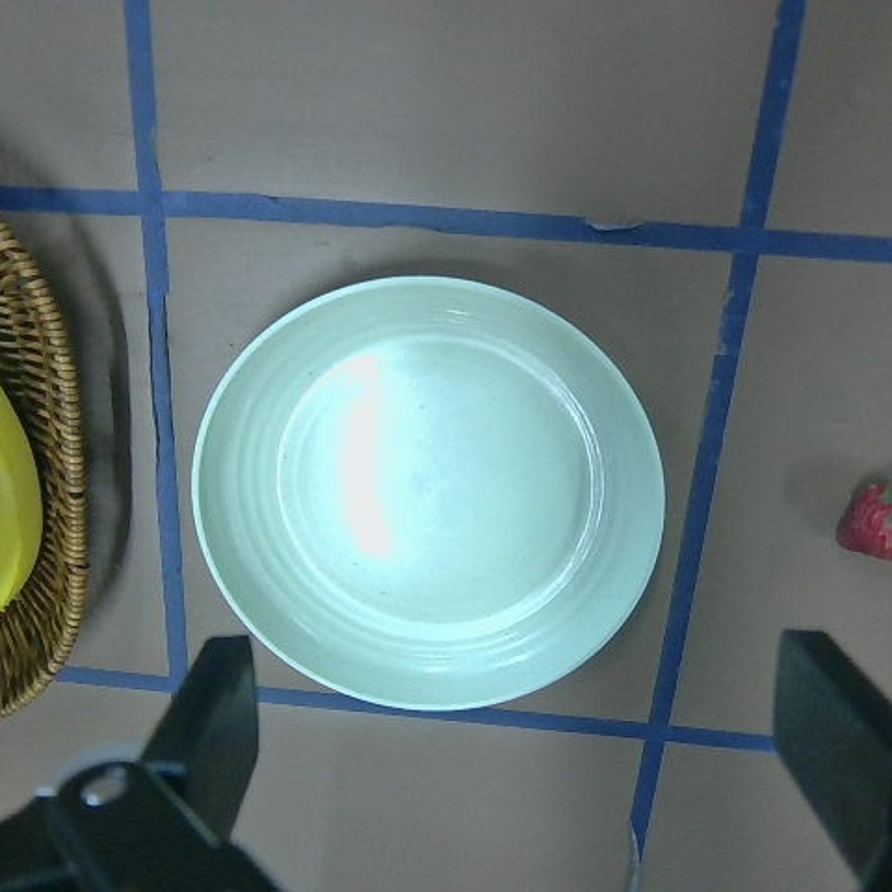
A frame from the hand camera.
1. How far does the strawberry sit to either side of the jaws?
15.8 centimetres to the right, approximately.
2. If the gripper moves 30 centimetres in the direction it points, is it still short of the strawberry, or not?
no
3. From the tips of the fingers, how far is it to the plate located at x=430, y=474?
I estimate 21.9 centimetres.
